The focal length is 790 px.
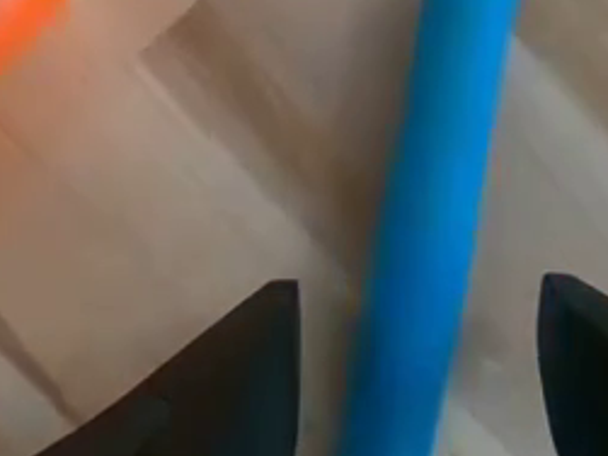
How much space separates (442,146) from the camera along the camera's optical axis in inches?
4.09

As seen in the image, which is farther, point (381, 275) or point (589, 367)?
point (381, 275)

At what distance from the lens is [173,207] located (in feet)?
0.383

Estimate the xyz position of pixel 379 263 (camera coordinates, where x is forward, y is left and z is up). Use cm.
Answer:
(11.0, -1.1, -0.5)

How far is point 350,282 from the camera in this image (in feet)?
0.387

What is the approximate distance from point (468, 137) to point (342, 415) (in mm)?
46

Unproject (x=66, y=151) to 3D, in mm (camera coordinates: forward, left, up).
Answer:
(116, 35, 11)

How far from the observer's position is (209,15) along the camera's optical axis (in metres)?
0.113

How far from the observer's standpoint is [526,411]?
0.121 metres

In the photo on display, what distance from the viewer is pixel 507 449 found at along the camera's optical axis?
12.2cm

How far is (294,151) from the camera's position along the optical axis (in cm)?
11.6

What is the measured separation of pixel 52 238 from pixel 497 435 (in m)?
0.074

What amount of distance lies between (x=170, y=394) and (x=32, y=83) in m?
0.062

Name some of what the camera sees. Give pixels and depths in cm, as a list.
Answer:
- blue pen (437, 173): 10.4 cm

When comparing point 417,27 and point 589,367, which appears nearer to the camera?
point 589,367

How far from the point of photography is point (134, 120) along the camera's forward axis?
0.115m

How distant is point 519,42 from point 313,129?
0.109ft
